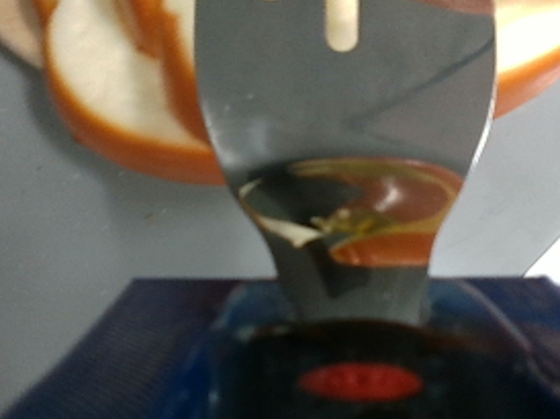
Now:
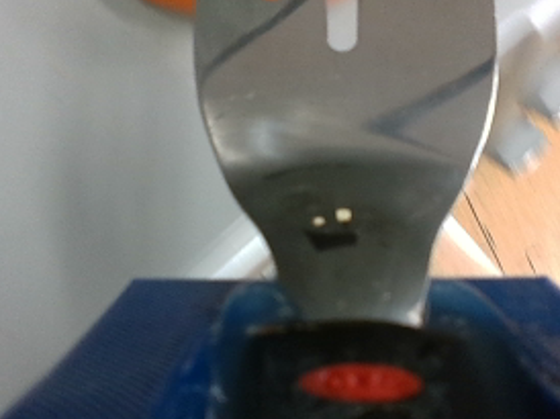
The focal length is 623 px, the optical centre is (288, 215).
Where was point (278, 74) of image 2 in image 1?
moved
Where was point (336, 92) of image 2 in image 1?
moved
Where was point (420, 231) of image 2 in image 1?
moved
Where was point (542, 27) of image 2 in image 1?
out of view
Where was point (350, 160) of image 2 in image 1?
moved
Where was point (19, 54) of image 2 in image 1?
out of view
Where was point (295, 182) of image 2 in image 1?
moved
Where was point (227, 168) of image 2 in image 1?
moved
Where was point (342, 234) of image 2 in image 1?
moved
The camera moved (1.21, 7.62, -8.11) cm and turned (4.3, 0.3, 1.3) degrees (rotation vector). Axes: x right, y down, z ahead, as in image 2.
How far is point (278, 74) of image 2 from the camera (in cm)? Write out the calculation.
Match in image 1: it moved, so can't triangulate
Depth by eye ≈ 9.4 cm
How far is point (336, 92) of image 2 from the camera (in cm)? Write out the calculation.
Match in image 1: it moved, so can't triangulate
Depth by eye ≈ 9.3 cm
